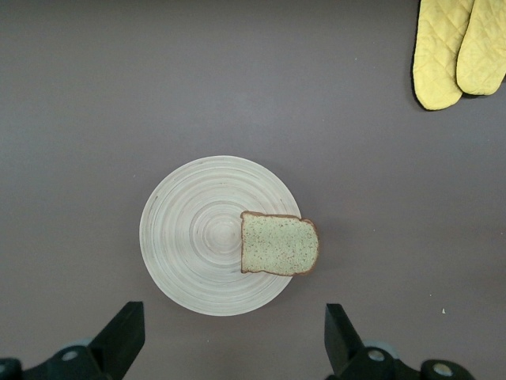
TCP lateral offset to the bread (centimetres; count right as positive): +5.4
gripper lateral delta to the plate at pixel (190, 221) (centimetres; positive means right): -11.2
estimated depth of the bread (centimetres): 55.0
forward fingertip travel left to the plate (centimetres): 41.5
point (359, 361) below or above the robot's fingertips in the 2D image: below
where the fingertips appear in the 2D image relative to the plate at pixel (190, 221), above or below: below
